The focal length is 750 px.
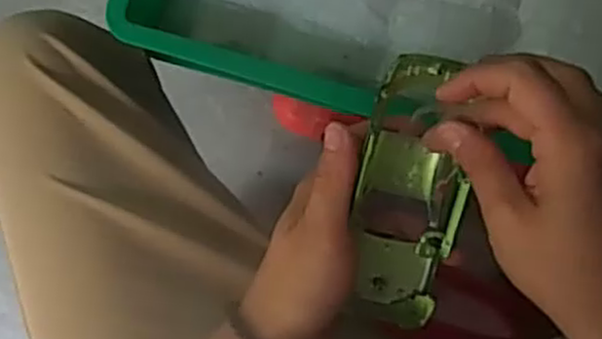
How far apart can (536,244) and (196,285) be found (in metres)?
0.230

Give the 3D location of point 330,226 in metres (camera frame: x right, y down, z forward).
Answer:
(0.013, 0.026, 0.344)

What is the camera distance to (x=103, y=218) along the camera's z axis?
18.29 inches

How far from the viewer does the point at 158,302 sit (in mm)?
461

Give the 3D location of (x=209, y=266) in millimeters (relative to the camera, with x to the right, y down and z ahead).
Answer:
(-59, 63, 479)

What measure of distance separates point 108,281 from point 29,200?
7.4 cm

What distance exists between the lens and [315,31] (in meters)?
0.551

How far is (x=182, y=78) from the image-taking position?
987 mm

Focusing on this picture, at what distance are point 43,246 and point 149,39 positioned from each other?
156 millimetres

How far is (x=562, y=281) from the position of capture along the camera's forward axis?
31.2 cm

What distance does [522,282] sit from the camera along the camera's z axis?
1.061ft

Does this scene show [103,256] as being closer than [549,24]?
Yes

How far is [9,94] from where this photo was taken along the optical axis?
0.478m

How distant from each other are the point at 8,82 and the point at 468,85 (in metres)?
0.307

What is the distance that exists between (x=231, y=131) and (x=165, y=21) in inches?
17.66

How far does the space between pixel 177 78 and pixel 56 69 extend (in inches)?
19.72

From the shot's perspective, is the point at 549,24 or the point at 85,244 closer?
the point at 85,244

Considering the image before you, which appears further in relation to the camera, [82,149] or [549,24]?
[549,24]

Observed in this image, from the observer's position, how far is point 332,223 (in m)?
0.345

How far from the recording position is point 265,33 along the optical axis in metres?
0.558

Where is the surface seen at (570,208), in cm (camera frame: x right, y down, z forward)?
(10.4, 1.5, 30.4)
